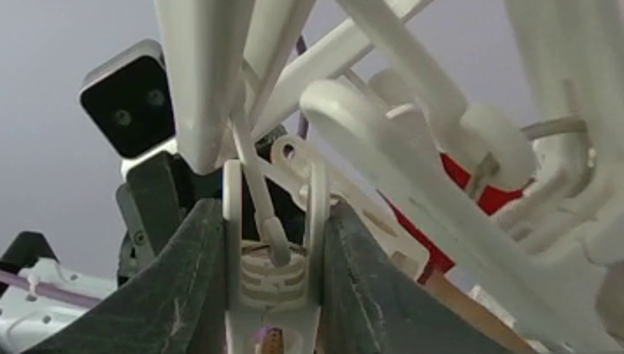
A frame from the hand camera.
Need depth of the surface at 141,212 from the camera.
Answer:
321 mm
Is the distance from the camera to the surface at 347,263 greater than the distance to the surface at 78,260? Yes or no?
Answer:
no
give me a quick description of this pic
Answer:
Dark gripper fingers close in around white plastic hanger-like parts, with black and white robot hardware on the left, something red behind, and a plain greyish background.
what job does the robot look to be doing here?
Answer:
It seems to be handling white plastic hangers.
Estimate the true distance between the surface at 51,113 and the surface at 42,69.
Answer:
52 mm
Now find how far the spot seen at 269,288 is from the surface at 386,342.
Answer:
59 mm
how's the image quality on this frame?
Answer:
Soft and slightly blurry, low detail.
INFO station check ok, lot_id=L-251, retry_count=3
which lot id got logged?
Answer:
The logged lot id is L-251.
